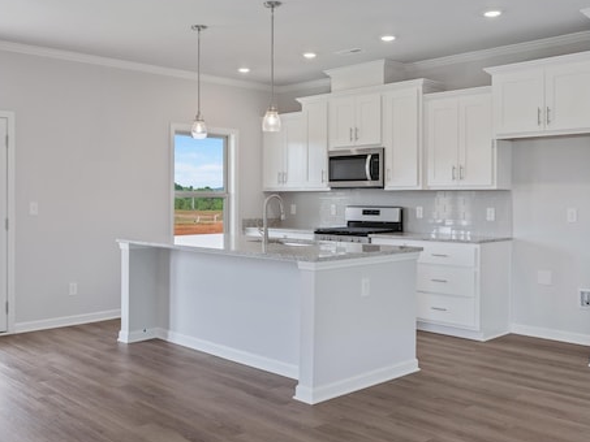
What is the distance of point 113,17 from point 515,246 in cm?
403

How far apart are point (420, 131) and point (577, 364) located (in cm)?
250

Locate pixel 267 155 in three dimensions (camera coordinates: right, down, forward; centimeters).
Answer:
(-34, -82, 785)

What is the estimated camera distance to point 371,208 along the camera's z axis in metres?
7.02

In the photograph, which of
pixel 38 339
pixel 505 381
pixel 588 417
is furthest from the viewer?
pixel 38 339

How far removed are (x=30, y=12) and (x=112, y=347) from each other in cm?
273

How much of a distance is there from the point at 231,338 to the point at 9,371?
160cm

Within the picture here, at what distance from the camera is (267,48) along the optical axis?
5893 millimetres

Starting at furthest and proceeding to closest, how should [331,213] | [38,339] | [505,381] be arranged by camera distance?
[331,213] → [38,339] → [505,381]

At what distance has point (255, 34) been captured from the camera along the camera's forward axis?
17.5ft

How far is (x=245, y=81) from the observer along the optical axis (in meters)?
7.51

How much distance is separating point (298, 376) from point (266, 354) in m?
0.55

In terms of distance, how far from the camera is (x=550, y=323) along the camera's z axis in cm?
571

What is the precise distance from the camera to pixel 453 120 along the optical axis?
595cm

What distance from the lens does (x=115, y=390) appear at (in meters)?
4.05

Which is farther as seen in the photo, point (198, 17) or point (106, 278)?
point (106, 278)

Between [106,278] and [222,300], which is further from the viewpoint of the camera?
[106,278]

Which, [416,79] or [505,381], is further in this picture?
[416,79]

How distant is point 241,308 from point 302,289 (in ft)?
3.17

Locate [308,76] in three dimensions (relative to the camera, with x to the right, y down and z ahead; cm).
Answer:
(15, -169, 731)

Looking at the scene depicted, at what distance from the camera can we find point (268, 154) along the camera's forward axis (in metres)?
7.82

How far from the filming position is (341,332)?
4.06m

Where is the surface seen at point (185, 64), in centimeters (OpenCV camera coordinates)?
(-115, -165, 654)
